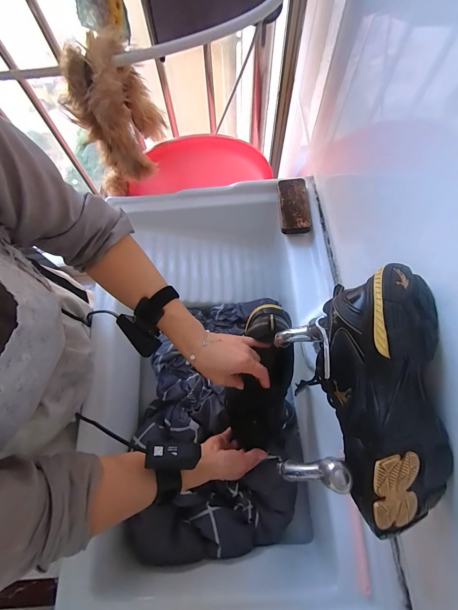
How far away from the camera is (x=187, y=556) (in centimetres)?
49.0

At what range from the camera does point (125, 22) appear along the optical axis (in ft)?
1.854

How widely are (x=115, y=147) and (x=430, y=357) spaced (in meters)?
0.695

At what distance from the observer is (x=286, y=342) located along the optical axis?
37.7 cm

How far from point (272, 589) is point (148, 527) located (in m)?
0.226

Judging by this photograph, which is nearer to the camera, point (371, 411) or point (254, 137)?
point (371, 411)

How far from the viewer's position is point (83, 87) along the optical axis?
0.535 meters

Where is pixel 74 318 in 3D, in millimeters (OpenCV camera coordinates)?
(-270, 24, 487)

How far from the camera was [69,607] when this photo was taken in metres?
0.422

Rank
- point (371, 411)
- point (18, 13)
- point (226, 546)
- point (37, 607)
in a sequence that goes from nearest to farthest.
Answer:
point (371, 411) < point (226, 546) < point (18, 13) < point (37, 607)

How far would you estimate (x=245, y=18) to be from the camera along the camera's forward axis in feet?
1.541

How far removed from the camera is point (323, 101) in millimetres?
910

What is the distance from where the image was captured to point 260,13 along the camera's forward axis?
0.465 m

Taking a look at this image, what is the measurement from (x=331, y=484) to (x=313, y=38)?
3.079 feet

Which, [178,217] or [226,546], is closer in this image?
[226,546]

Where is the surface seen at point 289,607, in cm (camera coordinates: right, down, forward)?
(8.7, 43.7, 40.4)

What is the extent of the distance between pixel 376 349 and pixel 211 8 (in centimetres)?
72.0

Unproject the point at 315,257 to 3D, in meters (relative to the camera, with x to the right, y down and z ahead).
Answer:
(0.188, -0.104, 0.606)

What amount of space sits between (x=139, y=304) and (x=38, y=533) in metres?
0.250

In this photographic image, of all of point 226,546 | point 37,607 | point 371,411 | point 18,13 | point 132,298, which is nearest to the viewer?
point 371,411

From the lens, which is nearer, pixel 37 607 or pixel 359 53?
pixel 359 53

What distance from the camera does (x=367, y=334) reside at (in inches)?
10.83

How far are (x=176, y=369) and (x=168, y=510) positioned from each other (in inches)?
10.37
